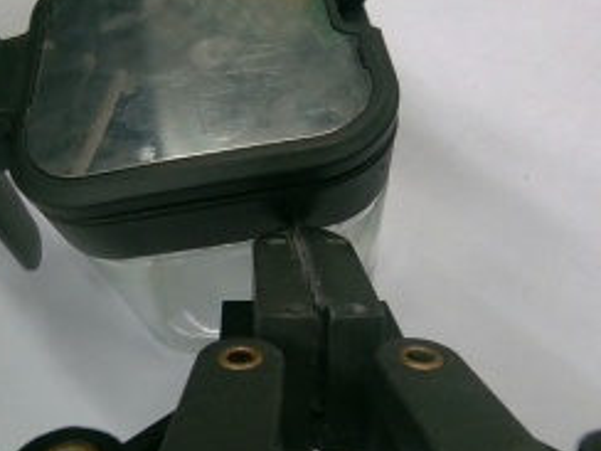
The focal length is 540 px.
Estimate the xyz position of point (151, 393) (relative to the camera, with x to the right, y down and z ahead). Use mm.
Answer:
(-46, 51, 159)

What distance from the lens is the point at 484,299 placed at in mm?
169

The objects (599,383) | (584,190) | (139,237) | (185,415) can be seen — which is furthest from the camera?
(584,190)

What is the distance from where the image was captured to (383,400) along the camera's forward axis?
0.221 feet

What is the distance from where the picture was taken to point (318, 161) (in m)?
0.095

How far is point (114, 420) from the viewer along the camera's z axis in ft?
0.510

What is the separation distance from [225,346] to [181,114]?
4.5cm

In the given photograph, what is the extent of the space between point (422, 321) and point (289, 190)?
9.1 centimetres

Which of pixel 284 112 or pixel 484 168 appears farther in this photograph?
pixel 484 168

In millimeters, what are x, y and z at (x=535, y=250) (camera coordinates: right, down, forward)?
(74, 8, 176)

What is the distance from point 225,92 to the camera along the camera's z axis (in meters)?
0.095

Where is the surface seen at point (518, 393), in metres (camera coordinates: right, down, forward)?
(0.061, 0.047, 0.154)

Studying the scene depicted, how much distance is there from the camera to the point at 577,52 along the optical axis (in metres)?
0.221

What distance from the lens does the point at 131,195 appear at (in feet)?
0.342

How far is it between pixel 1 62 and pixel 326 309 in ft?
0.353

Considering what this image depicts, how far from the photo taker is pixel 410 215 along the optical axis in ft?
0.612

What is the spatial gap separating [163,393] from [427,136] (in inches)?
5.11

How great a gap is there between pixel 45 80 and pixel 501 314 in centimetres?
14.1

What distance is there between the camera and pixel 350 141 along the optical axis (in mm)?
94

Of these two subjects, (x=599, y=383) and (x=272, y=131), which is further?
(x=599, y=383)

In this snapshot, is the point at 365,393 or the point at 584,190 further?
the point at 584,190

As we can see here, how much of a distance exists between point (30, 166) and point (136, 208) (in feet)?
0.083

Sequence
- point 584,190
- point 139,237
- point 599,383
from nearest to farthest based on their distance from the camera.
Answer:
point 139,237 < point 599,383 < point 584,190
